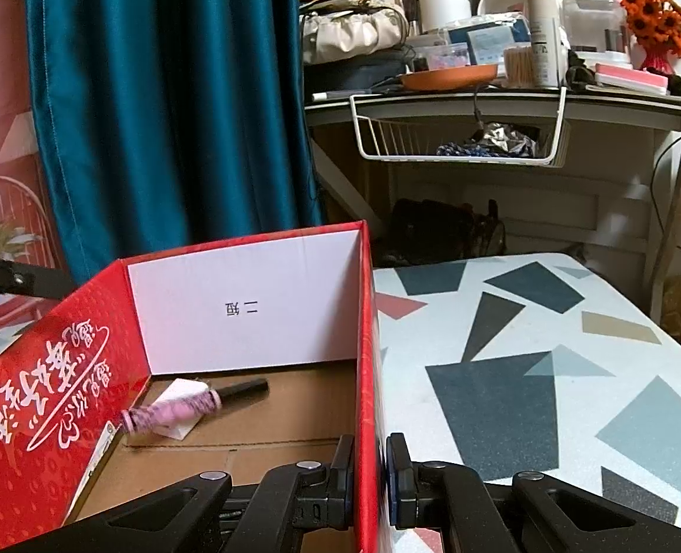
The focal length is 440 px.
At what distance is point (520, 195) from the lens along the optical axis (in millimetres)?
1089

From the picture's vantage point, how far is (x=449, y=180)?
1.18 meters

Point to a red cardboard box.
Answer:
[39,401]

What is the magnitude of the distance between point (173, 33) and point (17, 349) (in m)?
0.52

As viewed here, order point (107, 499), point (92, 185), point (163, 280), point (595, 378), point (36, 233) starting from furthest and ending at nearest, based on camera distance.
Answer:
point (36, 233)
point (92, 185)
point (163, 280)
point (595, 378)
point (107, 499)

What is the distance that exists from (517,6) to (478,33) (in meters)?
0.25

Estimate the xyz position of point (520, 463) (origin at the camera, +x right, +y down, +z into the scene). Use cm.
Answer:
(11.5, 11.7, 24.5)

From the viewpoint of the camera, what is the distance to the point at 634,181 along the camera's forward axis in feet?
2.97

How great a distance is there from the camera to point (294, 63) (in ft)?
2.27

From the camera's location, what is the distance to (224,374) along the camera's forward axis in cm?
38.1

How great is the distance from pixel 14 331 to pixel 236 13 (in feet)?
2.06

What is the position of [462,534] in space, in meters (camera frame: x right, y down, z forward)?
(0.019, 0.041, 0.060)

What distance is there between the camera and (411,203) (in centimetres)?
107.2

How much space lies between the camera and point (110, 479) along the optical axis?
10.43 inches

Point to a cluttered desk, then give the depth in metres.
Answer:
[510,101], 0.579 metres

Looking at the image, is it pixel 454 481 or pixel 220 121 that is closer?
pixel 454 481

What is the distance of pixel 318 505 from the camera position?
3.32 inches

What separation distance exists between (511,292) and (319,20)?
59.4 centimetres

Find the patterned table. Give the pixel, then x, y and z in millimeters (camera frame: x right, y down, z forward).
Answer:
(510, 401), at (128, 93, 305)

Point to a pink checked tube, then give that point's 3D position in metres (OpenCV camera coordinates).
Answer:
(174, 413), at (-0.123, 0.096, 0.296)

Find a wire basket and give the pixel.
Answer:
(457,137)

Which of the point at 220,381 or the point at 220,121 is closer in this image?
the point at 220,381

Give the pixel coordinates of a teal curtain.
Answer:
[169, 107]
